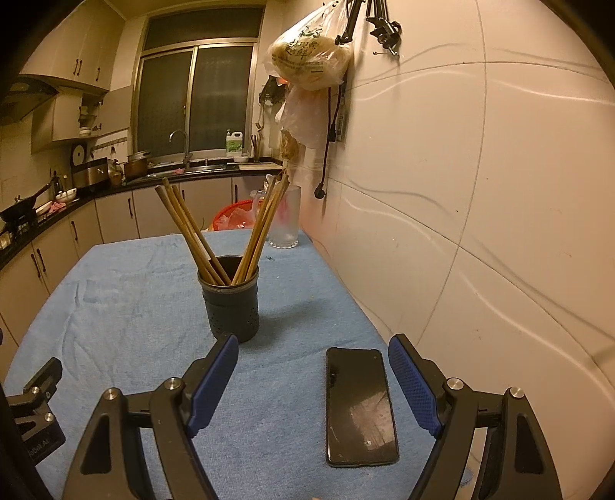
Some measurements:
how far away is the blue cloth at pixel (127,307) from pixel (396,447)
Answer in meters.
=> 0.467 m
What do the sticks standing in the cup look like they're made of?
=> Wood or bamboo
Along the viewing direction, how far away is the tiled wall at pixel (480,211) (meters)?
=> 0.259 m
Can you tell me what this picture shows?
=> It shows a kitchen seen over a table covered in blue cloth, with a dark cup of wooden sticks and a black phone on it, and gripper fingers at the bottom edge.
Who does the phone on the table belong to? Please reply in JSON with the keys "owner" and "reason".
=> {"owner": null, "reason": "The photo doesn't show who the phone belongs to."}
